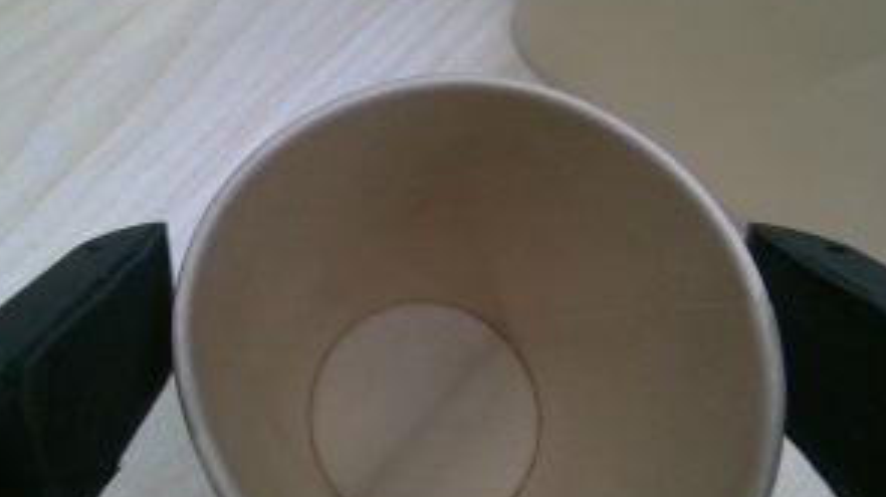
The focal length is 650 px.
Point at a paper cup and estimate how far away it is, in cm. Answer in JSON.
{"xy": [480, 347], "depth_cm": 15.2}
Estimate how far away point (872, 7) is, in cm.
10.8
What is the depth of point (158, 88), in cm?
19.2
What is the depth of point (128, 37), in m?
0.199
